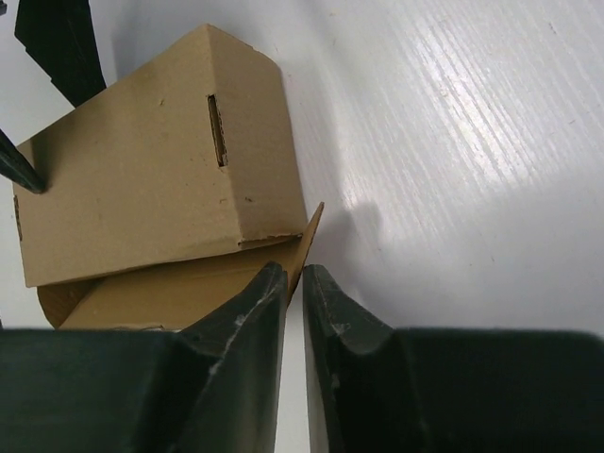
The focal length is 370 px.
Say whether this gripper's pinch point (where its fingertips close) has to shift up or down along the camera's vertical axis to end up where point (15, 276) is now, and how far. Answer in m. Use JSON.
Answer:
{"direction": "down", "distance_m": 0.029}

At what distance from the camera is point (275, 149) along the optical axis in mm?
174

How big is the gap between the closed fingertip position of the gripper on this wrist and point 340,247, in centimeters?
4.2

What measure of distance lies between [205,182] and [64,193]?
0.11 m

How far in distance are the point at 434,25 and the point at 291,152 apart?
0.276ft

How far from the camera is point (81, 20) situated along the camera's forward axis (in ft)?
0.65

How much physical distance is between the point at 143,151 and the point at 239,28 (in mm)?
92

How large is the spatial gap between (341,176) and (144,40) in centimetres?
16.9

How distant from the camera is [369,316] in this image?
9.0 cm

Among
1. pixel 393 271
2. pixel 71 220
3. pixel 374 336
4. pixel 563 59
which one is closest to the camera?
pixel 374 336

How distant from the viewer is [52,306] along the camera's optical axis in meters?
0.24

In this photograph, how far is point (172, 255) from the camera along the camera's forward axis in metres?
0.17

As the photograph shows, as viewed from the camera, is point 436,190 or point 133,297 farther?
point 133,297

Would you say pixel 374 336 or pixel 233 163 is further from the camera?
pixel 233 163

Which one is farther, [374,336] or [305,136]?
[305,136]

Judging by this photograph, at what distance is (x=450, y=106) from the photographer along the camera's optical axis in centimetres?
15.5

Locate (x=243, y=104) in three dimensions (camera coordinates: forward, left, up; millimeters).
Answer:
(157, 24, 52)

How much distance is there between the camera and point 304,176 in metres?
0.19

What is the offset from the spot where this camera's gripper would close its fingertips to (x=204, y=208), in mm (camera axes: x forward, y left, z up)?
(4, 37, 26)

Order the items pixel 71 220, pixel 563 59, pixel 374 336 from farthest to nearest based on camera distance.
1. pixel 71 220
2. pixel 563 59
3. pixel 374 336

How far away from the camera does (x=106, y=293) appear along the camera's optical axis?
9.72 inches

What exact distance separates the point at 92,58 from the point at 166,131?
99 mm

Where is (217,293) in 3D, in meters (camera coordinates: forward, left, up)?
(0.185, 0.041, -0.033)

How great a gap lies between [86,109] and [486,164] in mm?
192

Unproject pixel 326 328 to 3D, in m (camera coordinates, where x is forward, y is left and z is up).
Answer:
(0.082, -0.006, -0.022)

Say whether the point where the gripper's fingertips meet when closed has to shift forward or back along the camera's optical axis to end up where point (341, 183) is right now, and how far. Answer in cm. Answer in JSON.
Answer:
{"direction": "forward", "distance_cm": 3.2}

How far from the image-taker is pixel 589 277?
0.446ft
